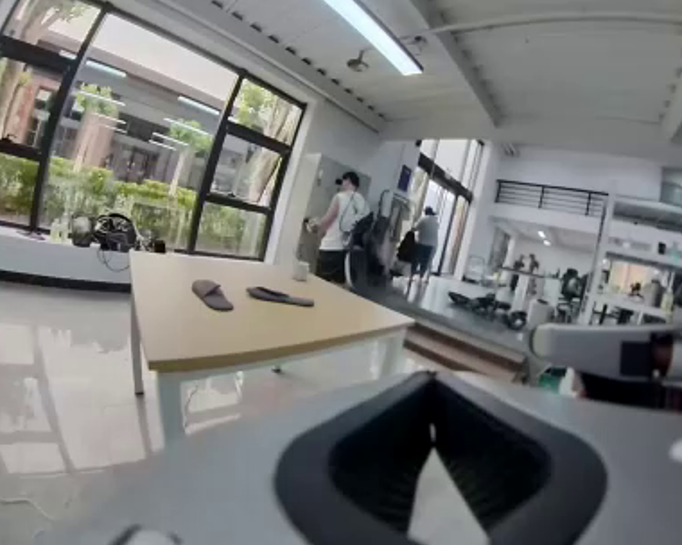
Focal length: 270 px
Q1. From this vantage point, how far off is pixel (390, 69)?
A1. That's 233.7 cm.

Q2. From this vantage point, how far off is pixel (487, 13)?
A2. That's 117.0 cm.

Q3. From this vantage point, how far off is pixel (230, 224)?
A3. That's 327.6 cm.

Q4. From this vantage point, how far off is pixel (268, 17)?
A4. That's 196.6 cm.

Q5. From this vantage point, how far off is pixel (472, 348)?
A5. That's 249.5 cm.

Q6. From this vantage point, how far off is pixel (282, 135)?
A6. That's 326.8 cm.

